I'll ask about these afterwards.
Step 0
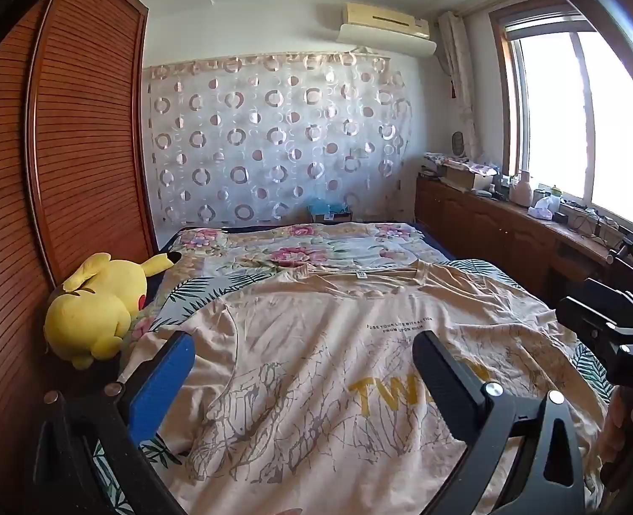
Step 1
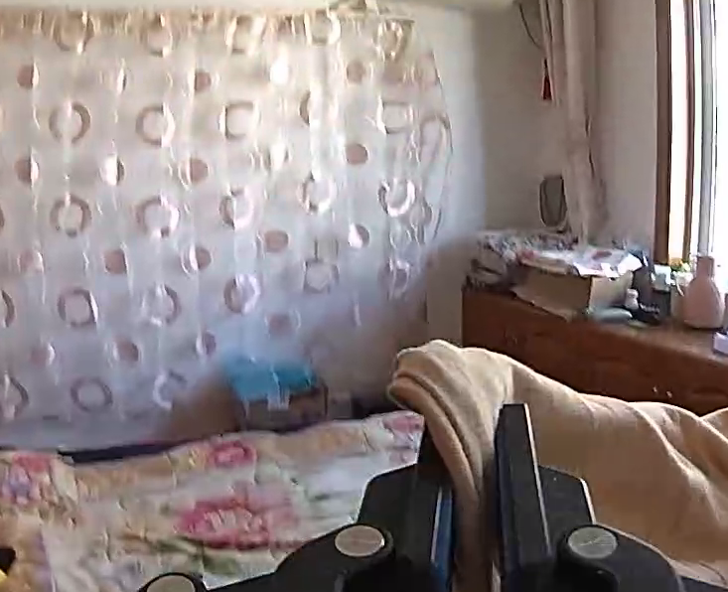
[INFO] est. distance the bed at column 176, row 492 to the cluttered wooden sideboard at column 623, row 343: 140 cm
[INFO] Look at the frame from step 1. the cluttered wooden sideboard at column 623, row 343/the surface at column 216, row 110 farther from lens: the surface at column 216, row 110
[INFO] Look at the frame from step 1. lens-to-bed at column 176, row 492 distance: 138 cm
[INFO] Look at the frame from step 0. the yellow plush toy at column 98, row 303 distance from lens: 46 cm
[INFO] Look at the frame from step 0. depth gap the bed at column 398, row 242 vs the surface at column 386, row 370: 111 cm
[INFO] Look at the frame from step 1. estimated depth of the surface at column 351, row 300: 244 cm
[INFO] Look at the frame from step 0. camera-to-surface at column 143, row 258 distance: 108 cm
